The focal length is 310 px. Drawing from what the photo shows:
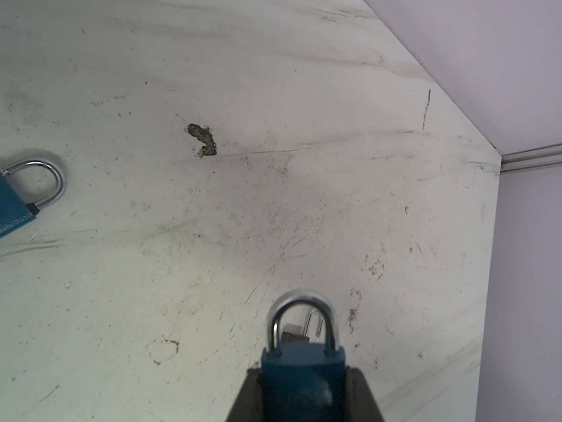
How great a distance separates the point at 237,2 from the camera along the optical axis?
31.5cm

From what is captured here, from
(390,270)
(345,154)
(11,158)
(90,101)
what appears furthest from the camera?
(390,270)

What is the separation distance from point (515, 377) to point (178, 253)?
0.640 meters

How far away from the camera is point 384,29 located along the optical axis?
435 millimetres

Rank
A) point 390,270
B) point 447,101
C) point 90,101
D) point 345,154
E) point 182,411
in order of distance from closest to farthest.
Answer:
point 90,101, point 182,411, point 345,154, point 390,270, point 447,101

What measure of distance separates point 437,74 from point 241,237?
1.481 ft

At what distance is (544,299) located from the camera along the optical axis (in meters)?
0.539

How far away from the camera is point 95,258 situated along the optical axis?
0.793 ft

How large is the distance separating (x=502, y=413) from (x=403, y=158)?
0.488 meters

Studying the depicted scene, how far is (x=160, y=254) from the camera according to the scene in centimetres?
26.5

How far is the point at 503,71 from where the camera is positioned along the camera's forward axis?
471mm

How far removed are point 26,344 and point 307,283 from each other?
0.757 feet

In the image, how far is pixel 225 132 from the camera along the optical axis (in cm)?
30.1

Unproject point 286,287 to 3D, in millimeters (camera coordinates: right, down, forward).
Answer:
(7, 75, 326)

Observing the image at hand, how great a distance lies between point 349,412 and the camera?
7.4 centimetres

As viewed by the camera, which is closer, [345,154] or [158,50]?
[158,50]

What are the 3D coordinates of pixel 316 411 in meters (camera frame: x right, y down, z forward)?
(0.010, 0.049, 0.080)

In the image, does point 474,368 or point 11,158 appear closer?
point 11,158

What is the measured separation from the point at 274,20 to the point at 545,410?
0.705 meters

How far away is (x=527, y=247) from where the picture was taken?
1.913 feet

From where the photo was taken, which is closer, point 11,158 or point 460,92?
point 11,158

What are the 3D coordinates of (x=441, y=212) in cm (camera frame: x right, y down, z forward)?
(26.5, 0.2, 49.1)

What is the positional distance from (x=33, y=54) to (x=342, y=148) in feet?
0.949
